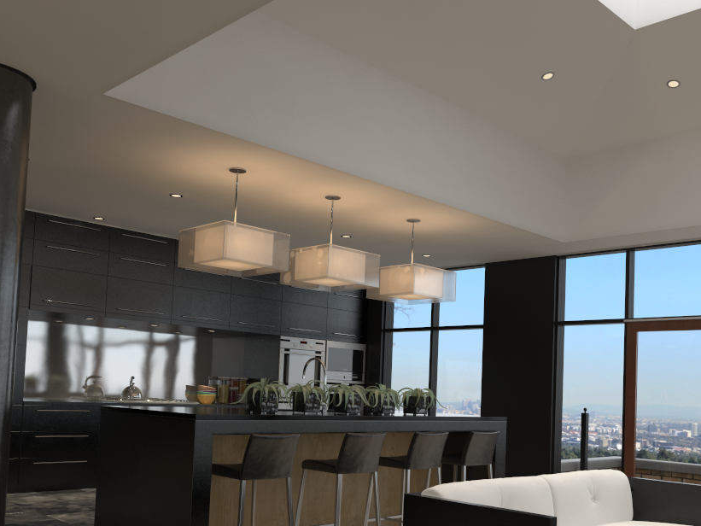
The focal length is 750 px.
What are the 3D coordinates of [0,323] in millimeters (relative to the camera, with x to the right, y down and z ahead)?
(-1686, 290, 3629)

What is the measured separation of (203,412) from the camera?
4.50 m

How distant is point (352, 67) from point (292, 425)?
8.23ft

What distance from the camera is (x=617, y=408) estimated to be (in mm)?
7224

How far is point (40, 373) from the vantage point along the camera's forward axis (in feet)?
24.3

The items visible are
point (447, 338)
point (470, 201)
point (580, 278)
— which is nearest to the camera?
point (470, 201)

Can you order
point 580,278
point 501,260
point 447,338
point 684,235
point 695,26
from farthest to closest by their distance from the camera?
point 447,338 → point 501,260 → point 580,278 → point 684,235 → point 695,26

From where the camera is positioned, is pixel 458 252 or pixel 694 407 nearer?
pixel 694 407

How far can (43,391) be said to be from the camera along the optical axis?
740cm

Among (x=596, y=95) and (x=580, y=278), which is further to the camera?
(x=580, y=278)

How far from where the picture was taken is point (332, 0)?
4896 millimetres

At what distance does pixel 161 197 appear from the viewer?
6204 millimetres

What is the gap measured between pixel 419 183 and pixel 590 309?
2.82 metres

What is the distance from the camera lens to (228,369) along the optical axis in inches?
353

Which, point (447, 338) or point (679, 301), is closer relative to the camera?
point (679, 301)

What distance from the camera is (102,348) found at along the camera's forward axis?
789cm

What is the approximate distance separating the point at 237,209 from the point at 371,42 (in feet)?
6.28

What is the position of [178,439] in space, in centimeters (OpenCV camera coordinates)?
(-101, 103, 433)

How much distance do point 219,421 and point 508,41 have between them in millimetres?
3355

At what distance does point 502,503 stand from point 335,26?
10.5 feet

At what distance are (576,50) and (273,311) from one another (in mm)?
4376

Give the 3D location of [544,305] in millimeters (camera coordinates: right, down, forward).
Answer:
(2029, 443, 7887)

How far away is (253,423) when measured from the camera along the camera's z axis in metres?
4.51
